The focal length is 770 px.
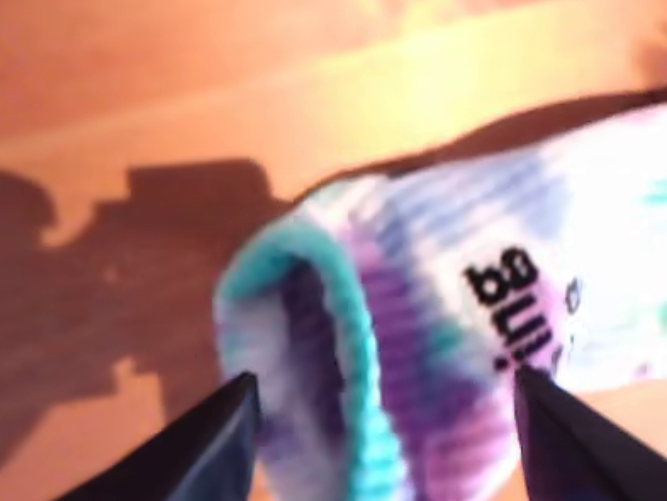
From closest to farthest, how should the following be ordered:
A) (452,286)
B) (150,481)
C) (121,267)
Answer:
(150,481) < (452,286) < (121,267)

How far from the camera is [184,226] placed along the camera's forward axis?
165mm

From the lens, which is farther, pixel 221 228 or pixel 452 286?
pixel 221 228

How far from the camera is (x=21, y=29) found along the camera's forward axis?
5.80 inches

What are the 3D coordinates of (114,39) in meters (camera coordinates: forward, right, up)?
(0.151, -0.043, 0.041)

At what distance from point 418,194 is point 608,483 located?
2.95 inches

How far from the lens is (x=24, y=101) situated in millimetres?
151

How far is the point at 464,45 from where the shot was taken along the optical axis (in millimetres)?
166

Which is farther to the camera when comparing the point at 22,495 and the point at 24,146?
the point at 22,495

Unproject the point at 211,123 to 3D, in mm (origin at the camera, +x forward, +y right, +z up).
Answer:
(160, -25, 27)

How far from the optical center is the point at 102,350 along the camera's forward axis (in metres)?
0.170

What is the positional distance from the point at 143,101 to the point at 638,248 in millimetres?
114

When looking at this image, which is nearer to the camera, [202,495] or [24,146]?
[202,495]

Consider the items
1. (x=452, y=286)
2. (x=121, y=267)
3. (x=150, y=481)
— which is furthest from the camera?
(x=121, y=267)

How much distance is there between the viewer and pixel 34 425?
172 millimetres

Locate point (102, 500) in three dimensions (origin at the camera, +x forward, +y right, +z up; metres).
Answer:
(0.091, -0.026, -0.029)

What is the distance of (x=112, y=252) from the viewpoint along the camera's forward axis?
0.537 ft

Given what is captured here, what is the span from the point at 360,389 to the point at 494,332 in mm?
27

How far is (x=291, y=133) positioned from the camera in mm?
164

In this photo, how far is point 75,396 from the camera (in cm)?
17.2

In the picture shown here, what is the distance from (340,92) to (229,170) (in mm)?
29

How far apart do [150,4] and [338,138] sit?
0.152 ft

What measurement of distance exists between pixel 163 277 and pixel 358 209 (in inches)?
1.82
